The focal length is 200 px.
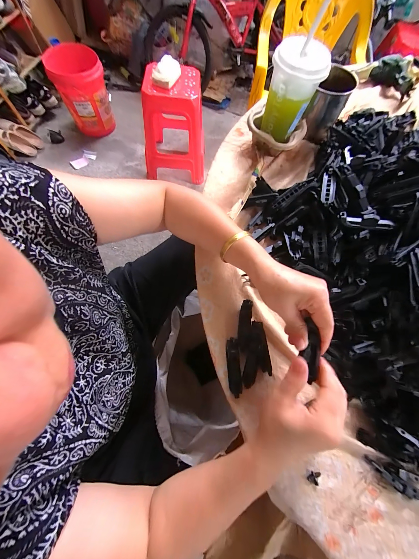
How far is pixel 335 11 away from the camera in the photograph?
1.05 m

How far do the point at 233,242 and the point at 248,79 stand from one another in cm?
221.7

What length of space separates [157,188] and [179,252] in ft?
0.71

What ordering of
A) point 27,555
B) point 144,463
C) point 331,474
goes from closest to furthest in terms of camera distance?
point 27,555 → point 331,474 → point 144,463

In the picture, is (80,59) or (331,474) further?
(80,59)

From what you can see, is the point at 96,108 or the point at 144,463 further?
the point at 96,108

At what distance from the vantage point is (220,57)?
5.511ft

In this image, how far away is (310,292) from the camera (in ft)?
0.74

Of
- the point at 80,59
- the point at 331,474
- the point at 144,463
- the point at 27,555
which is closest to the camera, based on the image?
the point at 27,555

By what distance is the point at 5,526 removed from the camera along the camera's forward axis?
16.0 cm

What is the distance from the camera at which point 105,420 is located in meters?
0.28

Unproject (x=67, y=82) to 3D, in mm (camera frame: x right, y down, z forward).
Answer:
(-742, -1027, 1066)

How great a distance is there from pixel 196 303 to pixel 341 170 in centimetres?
43.8

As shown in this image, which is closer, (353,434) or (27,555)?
(27,555)

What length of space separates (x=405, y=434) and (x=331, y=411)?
0.14 m

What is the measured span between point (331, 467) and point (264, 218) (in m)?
0.37

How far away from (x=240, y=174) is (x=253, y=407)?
1.324ft

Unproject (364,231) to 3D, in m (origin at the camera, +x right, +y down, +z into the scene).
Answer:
(0.229, -0.071, 0.300)

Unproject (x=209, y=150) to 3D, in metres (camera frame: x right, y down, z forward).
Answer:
(0.001, -1.043, 1.647)

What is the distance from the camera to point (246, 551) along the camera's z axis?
1.163 ft

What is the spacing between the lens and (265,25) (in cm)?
102.7

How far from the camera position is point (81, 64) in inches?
42.88

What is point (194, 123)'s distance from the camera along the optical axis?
1.10m
